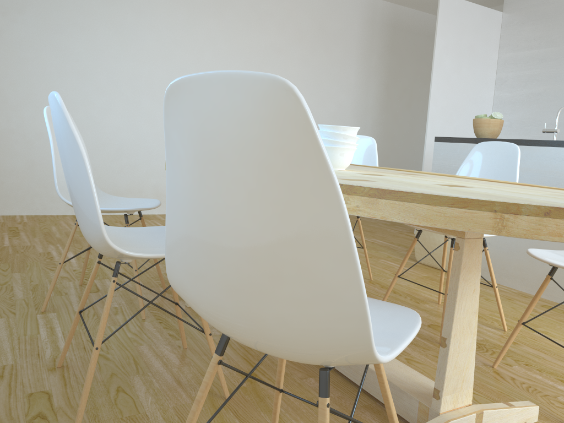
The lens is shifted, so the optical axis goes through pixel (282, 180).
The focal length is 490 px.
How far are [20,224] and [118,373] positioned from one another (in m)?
2.81

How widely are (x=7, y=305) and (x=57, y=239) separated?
1.42m

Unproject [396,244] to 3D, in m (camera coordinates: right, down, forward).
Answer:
(1.01, 0.56, 4.32)

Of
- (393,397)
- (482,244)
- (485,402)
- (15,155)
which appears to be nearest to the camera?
(482,244)

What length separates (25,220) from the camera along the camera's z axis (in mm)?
4117

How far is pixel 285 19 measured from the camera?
547 cm

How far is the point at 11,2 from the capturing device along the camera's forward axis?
4140 mm

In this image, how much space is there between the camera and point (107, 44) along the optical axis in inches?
179

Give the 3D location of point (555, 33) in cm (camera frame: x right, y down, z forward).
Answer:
(267, -144, 475)

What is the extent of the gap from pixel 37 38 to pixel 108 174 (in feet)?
4.42

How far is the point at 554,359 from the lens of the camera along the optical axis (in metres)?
2.02

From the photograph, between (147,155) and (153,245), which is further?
(147,155)

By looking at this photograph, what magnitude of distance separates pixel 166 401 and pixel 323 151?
3.82 feet

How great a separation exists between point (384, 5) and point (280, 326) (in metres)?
6.06

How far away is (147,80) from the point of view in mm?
4773

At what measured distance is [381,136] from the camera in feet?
20.8

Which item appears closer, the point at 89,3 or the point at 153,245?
the point at 153,245

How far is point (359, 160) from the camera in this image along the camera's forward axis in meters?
3.10

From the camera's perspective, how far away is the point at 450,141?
11.7 ft

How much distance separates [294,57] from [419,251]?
2897mm

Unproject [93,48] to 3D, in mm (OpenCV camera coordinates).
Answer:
(-1736, -1218, 4498)

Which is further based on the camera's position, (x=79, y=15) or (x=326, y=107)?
(x=326, y=107)

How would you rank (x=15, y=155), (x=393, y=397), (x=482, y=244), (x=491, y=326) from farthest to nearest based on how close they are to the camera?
1. (x=15, y=155)
2. (x=491, y=326)
3. (x=393, y=397)
4. (x=482, y=244)
